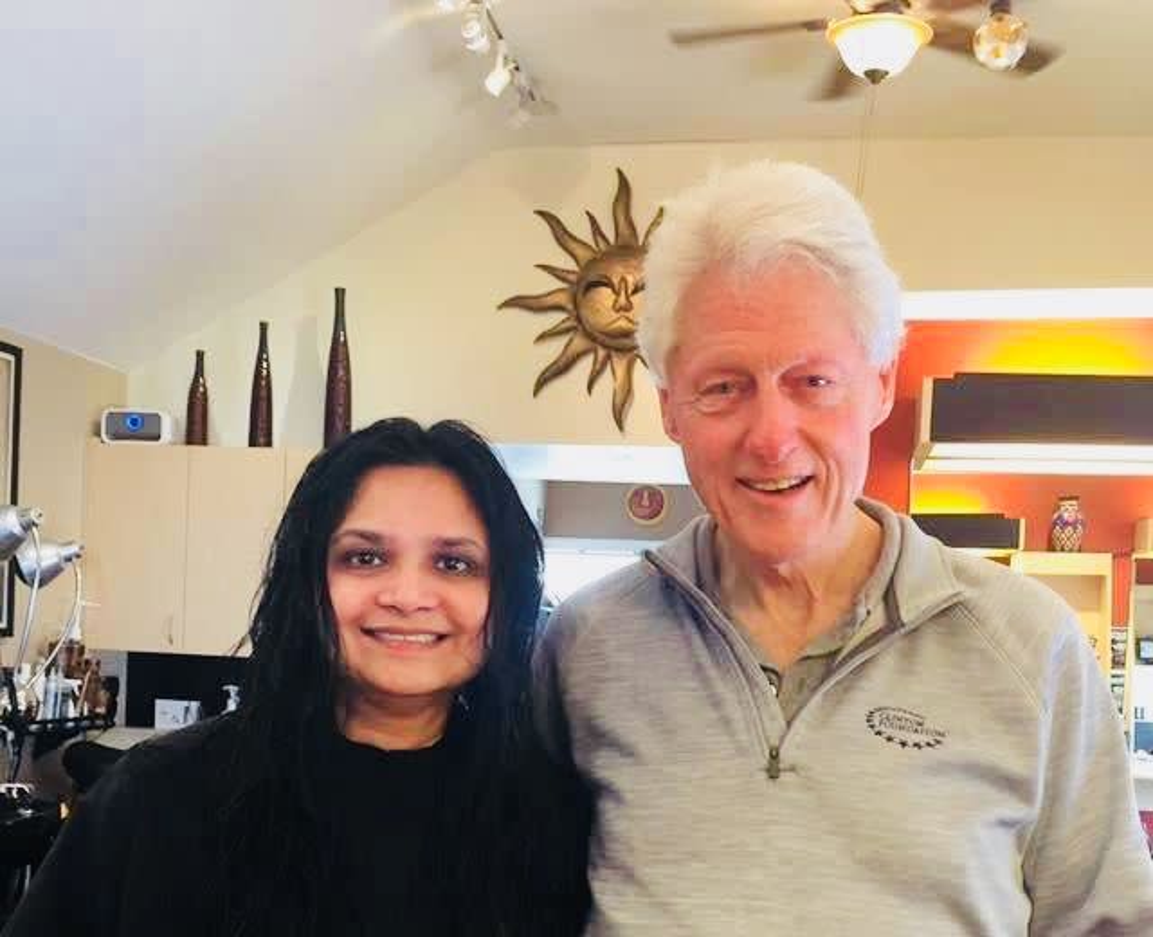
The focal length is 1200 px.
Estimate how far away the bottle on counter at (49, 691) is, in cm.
409.8
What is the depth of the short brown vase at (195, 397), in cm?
464.5
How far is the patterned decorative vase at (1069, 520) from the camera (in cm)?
453.5
